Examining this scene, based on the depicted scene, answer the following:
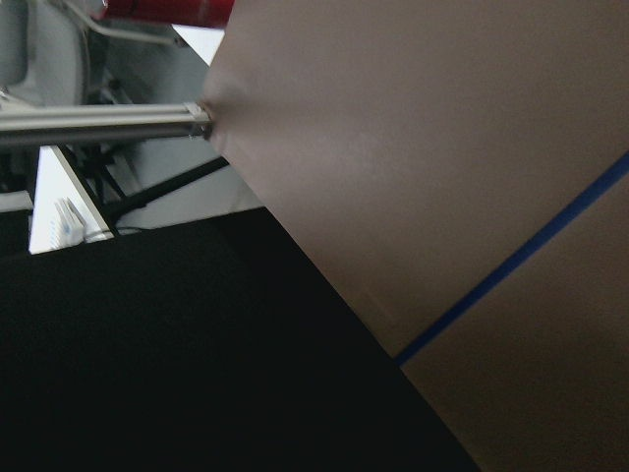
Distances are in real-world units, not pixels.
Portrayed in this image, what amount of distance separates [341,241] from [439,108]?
163 mm

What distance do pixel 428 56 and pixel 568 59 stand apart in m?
0.103

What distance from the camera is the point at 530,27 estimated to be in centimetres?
31.0

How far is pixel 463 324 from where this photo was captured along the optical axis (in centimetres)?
38.8

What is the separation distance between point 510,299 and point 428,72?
19.1 cm

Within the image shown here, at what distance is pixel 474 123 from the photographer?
13.76 inches

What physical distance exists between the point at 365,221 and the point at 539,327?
6.88 inches

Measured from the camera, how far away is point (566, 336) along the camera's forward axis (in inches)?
13.04

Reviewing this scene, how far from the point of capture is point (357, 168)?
1.422 feet

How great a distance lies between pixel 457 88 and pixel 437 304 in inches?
7.11

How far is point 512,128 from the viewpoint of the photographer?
1.086 ft

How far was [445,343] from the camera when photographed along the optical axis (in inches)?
15.86

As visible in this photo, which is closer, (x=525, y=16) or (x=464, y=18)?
(x=525, y=16)

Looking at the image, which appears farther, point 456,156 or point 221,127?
point 221,127

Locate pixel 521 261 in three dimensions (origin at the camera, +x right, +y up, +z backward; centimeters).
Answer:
(15.6, -1.7, -34.5)

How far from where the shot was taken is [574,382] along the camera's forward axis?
33.2 centimetres

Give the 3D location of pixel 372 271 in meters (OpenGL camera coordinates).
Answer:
(0.056, -0.032, -0.444)

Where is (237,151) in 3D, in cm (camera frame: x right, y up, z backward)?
(-9.5, 10.7, -56.2)

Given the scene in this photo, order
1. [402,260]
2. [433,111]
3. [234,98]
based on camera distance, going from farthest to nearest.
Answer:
[234,98] → [402,260] → [433,111]

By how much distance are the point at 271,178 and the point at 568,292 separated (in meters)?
0.323

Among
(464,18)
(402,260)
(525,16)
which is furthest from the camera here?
(402,260)

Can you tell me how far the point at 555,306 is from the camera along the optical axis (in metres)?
0.333

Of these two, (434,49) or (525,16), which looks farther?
(434,49)
